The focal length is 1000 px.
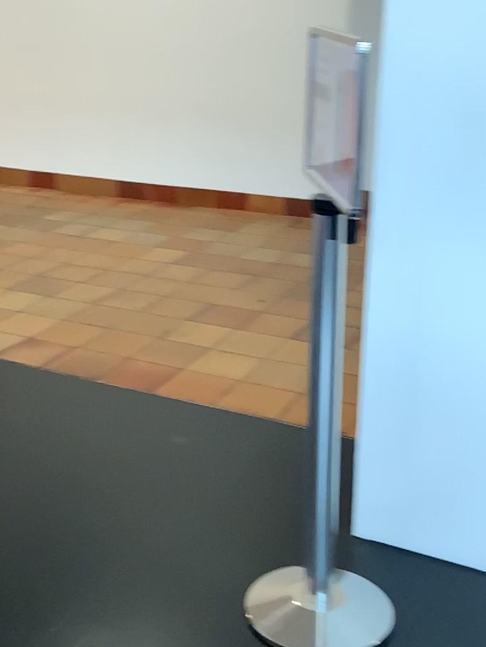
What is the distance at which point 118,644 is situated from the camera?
233 cm

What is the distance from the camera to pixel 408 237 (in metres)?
2.47

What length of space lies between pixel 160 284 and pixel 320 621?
2.74 m

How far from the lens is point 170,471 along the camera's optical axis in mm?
3120

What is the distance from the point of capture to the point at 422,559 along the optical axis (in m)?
2.72

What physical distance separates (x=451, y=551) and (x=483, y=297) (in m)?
0.71

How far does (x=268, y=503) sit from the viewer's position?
9.76 feet

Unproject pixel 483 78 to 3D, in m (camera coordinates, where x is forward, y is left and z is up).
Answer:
(2.27, -0.54, 0.55)

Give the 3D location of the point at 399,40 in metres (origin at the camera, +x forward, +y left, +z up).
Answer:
(2.32, -0.36, 0.66)

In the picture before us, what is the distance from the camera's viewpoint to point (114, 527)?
2.81 meters

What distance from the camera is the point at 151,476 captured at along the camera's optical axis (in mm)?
3089

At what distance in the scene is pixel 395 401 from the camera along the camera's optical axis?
2.63 m

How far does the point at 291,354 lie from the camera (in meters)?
4.05

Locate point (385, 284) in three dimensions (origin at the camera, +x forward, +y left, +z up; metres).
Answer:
(2.53, -0.36, 0.10)
